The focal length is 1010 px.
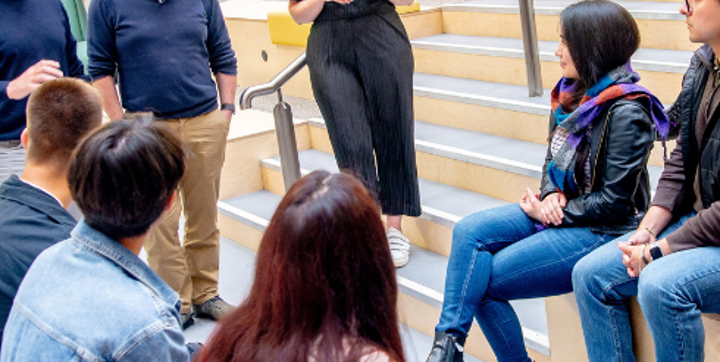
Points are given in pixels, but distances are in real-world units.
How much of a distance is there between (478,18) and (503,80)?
2.15ft

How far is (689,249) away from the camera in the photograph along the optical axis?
2.34 metres

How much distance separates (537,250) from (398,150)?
46.3 inches

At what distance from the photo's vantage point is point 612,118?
259 cm

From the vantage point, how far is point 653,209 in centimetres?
257

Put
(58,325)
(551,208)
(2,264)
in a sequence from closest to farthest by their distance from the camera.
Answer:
(58,325) → (2,264) → (551,208)

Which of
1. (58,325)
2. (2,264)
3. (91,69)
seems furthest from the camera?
(91,69)

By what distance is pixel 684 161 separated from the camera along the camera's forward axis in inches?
101

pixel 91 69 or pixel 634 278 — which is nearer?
pixel 634 278

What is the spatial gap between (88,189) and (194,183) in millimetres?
2010

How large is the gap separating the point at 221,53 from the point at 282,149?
1.43ft

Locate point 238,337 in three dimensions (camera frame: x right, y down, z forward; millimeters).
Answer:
(-166, 217, 1439)

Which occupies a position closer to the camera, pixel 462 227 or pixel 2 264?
pixel 2 264

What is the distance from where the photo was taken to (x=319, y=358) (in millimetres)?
1373

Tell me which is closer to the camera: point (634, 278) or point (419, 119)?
point (634, 278)

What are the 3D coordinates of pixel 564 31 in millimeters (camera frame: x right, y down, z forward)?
(550, -400, 2661)

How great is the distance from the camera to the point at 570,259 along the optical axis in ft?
8.63

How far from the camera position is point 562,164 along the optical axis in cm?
272

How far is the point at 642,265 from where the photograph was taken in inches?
93.4

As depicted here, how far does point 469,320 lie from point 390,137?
1151mm

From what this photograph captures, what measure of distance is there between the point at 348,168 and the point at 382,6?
61 centimetres

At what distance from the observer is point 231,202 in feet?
16.6

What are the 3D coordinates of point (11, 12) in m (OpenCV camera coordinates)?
(-1.17, -0.57, 3.54)
